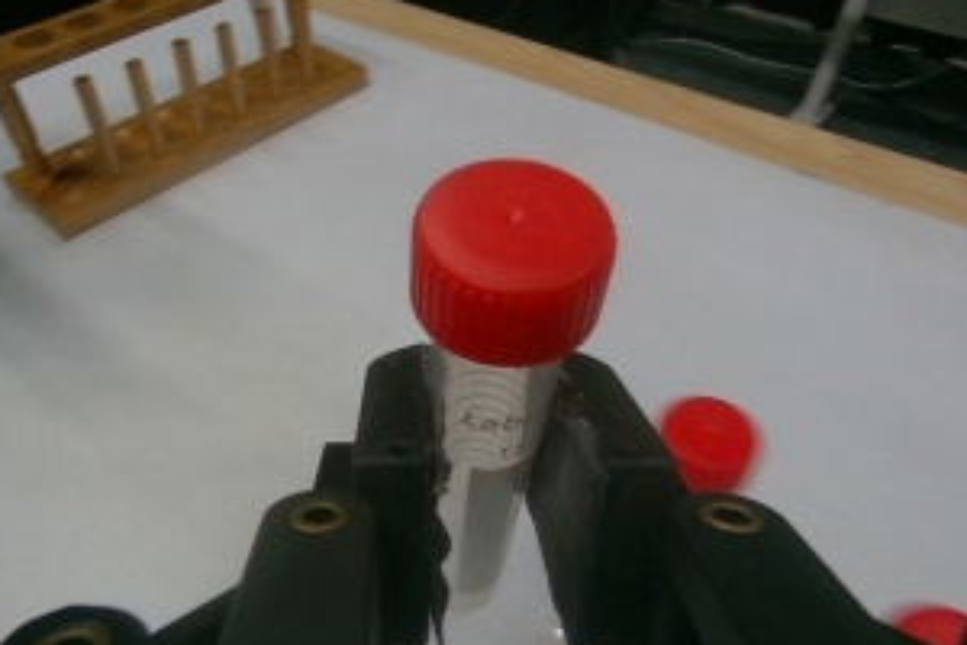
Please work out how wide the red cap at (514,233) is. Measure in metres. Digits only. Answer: 0.018
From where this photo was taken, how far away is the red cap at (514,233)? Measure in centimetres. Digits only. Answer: 6.4
